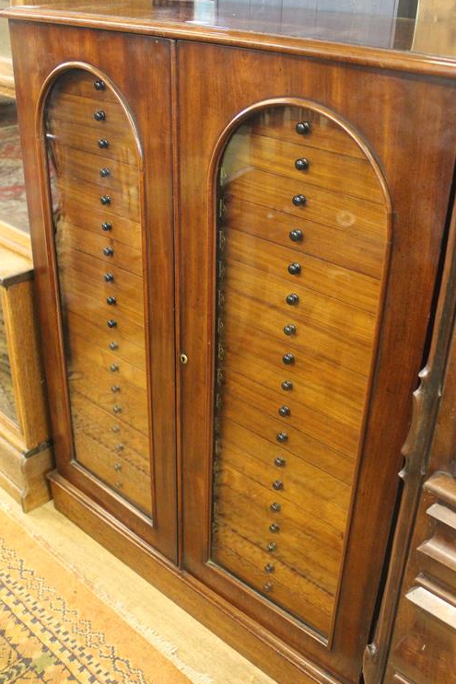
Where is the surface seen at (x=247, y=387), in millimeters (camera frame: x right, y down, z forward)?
(40, 94, 1433)

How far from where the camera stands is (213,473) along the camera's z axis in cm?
158

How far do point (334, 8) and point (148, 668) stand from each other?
159cm

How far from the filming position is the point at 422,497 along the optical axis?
112cm

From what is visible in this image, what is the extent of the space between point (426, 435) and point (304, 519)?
0.44 m

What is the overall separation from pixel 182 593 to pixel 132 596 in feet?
0.51

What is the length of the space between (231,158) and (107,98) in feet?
1.18

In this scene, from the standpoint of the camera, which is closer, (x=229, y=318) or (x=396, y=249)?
(x=396, y=249)

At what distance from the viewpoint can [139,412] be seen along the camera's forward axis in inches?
68.3

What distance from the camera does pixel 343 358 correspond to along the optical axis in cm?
123

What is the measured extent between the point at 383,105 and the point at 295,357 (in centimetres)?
49

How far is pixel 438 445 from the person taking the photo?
1074mm

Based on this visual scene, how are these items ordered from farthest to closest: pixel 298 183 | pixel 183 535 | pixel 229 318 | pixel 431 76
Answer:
pixel 183 535 → pixel 229 318 → pixel 298 183 → pixel 431 76

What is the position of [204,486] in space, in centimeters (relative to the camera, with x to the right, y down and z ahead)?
(-6, 34, 161)

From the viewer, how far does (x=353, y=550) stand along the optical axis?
135 centimetres

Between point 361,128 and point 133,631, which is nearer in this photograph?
point 361,128

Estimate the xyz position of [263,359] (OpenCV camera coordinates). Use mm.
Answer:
(72, 35, 1373)

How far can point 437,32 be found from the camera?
112 centimetres

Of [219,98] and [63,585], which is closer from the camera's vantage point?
[219,98]

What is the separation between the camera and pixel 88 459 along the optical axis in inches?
77.8

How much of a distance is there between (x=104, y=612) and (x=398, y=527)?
0.97 m

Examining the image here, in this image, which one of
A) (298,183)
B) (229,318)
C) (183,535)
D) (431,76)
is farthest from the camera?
(183,535)

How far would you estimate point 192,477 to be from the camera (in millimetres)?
1630
